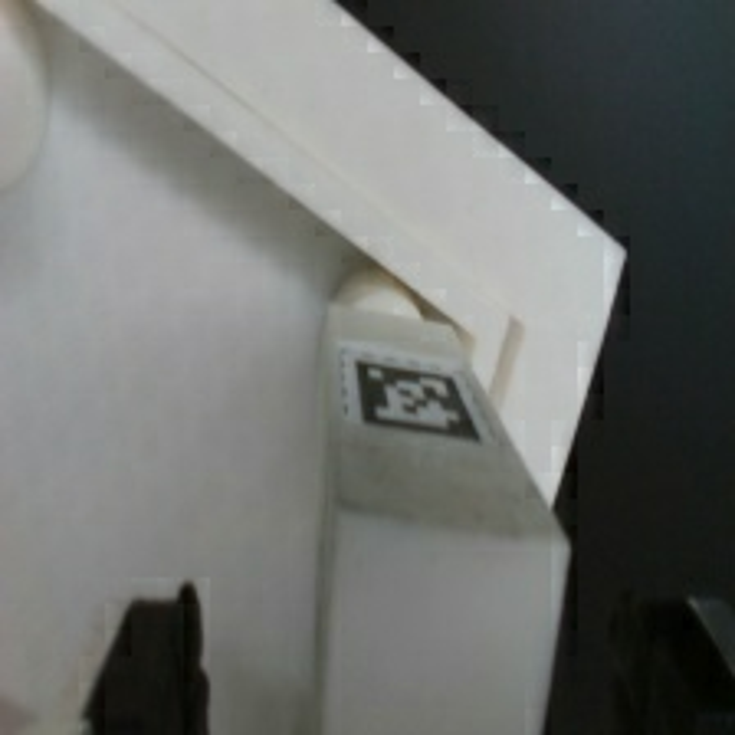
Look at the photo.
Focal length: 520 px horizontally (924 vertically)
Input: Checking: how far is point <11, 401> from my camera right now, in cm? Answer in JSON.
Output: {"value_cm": 14.6}
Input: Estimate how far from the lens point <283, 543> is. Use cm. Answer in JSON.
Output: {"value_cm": 16.2}
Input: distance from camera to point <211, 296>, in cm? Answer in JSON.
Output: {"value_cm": 14.9}
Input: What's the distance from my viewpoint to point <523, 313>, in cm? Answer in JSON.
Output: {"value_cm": 13.0}
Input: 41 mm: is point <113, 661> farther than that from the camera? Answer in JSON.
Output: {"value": true}
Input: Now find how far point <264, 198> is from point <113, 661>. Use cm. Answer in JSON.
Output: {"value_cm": 9.0}
